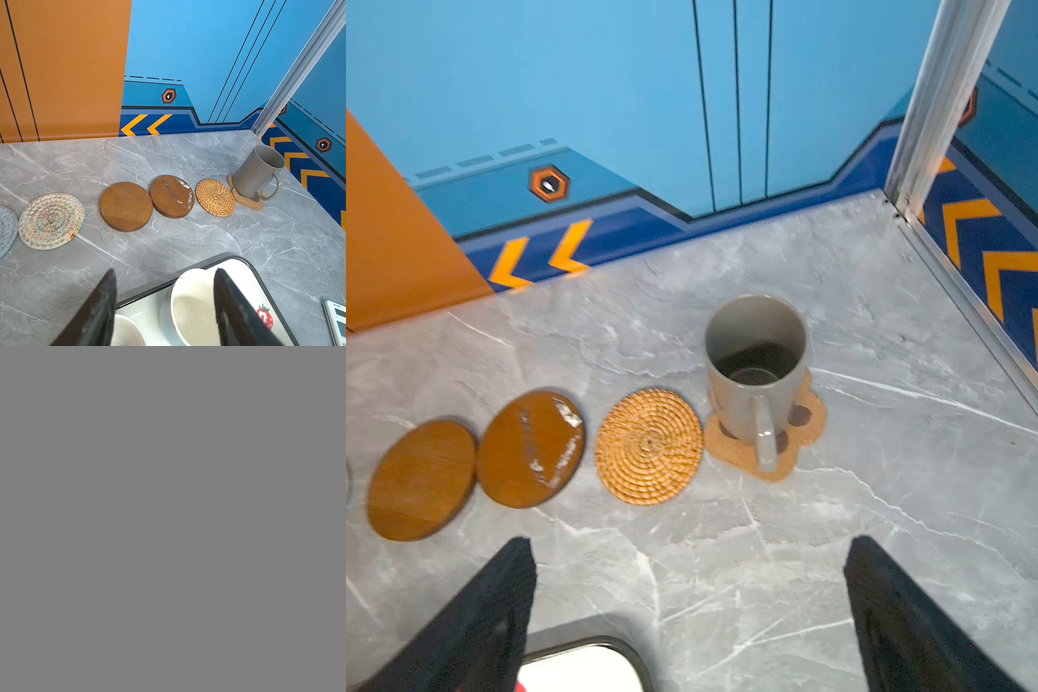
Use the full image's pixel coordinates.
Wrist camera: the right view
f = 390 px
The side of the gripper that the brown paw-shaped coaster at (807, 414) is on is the right.
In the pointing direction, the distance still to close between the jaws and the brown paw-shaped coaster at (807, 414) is 24.0 cm.
